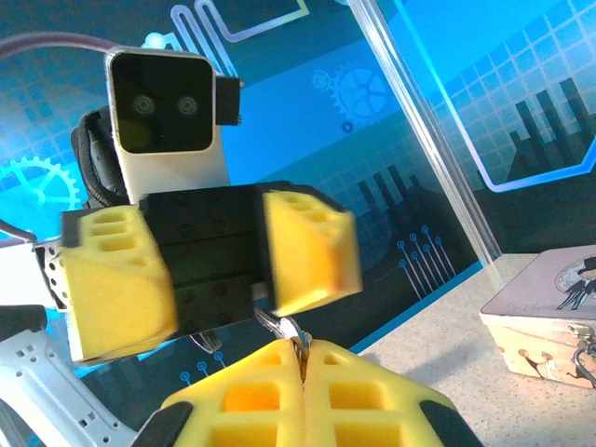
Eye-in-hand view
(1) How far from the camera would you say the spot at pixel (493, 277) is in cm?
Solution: 75
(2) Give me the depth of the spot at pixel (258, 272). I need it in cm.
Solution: 19
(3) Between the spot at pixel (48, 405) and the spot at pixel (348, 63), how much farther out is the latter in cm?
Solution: 48
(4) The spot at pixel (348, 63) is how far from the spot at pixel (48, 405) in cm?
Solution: 84
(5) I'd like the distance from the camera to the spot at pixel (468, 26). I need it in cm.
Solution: 68
